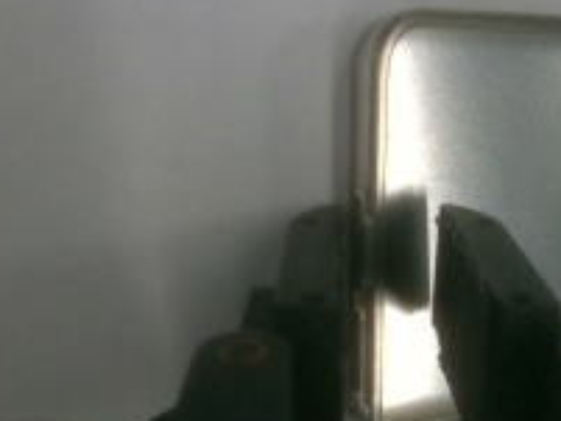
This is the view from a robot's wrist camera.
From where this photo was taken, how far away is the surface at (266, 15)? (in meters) 0.097 m
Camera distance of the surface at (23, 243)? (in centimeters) 9.6 cm
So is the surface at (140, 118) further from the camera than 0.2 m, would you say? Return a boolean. false
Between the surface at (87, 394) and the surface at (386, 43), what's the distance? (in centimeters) 7.7 cm
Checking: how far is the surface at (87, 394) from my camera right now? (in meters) 0.102 m
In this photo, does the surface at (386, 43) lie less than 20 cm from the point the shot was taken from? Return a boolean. true
